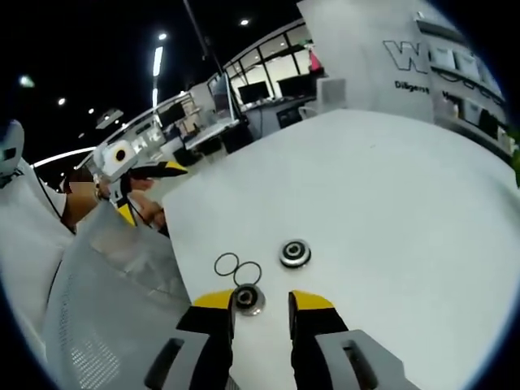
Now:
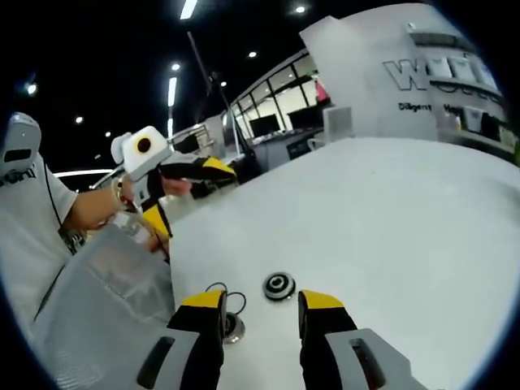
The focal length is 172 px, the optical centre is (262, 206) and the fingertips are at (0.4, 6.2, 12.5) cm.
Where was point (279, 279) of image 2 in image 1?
[296, 246]
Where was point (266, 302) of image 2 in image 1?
[283, 271]
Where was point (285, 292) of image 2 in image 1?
[302, 259]
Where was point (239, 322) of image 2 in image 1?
[260, 293]
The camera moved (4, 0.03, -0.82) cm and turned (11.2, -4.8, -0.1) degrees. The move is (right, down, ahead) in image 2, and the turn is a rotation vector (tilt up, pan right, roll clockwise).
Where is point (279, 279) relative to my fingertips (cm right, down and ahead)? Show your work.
Same point in image 1: (296, 246)
Lens distortion: small
Without the rotation = (296, 246) rotated by (-11.2, 4.8, 0.1) degrees = (314, 285)
Disparity in x = 314 − 279 = 35 px
Pixels from centre = 314 − 262 = 52 px
Depth = (focal length × move right − pixels from centre × move ahead) ÷ disparity = (172 × 4 − 52 × (-0.82)) ÷ 35 = (688 − (-42.64)) ÷ 35 = 730.64 ÷ 35 = 20.9 cm
Right of the camera ≈ 2.3 cm
Down from the camera ≈ 9.5 cm
Offset = (right, down, depth) − fingertips = (2.3, 9.5, 20.9) − (0.4, 6.2, 12.5) = (1.9, 3.3, 8.4) cm
Would closing now pinch that exact spot? no
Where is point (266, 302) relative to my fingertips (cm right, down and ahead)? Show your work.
Same point in image 1: (283, 271)
Lens distortion: significant, but it mostly cancels in the depth
Without the rotation = (283, 271) rotated by (-11.2, 4.8, 0.1) degrees = (301, 315)
Disparity in x = 301 − 266 = 35 px
Pixels from centre = 301 − 262 = 39 px
Depth = (focal length × move right − pixels from centre × move ahead) ÷ disparity = (172 × 4 − 39 × (-0.82)) ÷ 35 = (688 − (-31.98)) ÷ 35 = 719.98 ÷ 35 = 20.6 cm
Right of the camera ≈ 0.5 cm
Down from the camera ≈ 13.0 cm
Offset = (right, down, depth) − fingertips = (0.5, 13.0, 20.6) − (0.4, 6.2, 12.5) = (0.1, 6.8, 8.1) cm
Would closing now pinch that exact spot? no
